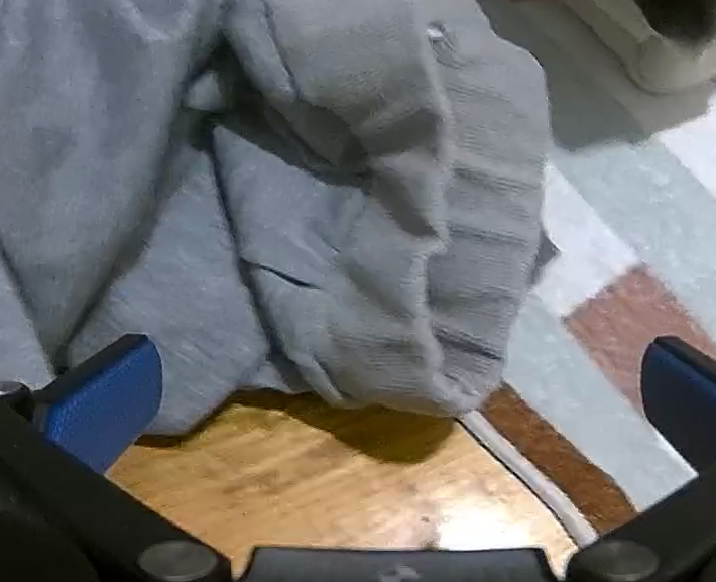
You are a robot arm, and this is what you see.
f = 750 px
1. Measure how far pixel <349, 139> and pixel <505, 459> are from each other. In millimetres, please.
Straight line: 143 millimetres.
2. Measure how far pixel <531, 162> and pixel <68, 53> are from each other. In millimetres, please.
Straight line: 170 millimetres.
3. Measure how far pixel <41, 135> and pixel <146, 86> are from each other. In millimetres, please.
Straight line: 39 millimetres.
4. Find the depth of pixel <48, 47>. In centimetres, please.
Approximately 23.0 centimetres.
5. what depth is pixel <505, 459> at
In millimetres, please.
It's roughly 301 millimetres from the lens.
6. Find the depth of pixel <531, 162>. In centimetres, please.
Approximately 27.2 centimetres.
